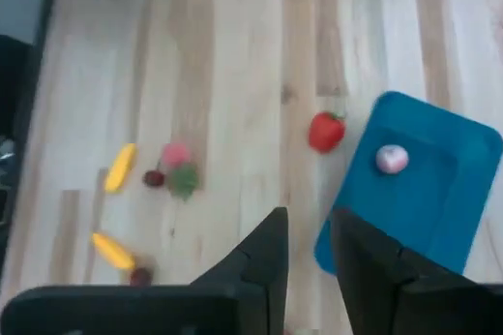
To push the red berry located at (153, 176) off the farther of the photo's left and right edges, which side of it do I poke, right or left?
left
Dragging the mouse pointer from the small red strawberry located at (327, 130) to the red berry in this image, which way would it move, left or right?
left
Someone facing the camera is told to glance toward the small red strawberry located at (327, 130). With 12 o'clock straight ahead, should they glance nearer 3 o'clock or 9 o'clock?
9 o'clock
